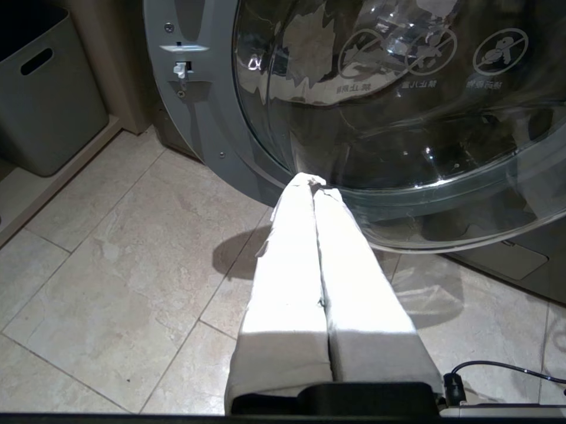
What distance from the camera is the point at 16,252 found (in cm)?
80.4

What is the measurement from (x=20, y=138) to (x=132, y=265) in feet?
1.107

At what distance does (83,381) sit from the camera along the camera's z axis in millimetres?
678

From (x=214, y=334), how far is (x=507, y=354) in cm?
57.5

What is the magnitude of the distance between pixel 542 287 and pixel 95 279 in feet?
3.013

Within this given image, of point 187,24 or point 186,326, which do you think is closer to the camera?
point 187,24

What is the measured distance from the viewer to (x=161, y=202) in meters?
0.902

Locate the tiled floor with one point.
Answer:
(105, 265)

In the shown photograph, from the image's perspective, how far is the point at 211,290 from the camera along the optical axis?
2.592 ft

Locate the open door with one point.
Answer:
[429, 118]

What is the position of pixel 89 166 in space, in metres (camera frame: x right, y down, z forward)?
(-0.484, -0.114, 0.950)

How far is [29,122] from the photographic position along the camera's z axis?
758 mm

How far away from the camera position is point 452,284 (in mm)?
832

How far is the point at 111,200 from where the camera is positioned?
0.897 metres

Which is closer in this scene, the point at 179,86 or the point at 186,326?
the point at 179,86

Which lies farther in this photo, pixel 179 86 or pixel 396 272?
pixel 396 272

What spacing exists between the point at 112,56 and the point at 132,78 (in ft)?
0.239

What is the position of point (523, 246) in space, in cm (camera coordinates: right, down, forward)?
(45.0, 6.5, 72.9)

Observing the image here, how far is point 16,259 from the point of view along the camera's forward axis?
795 mm
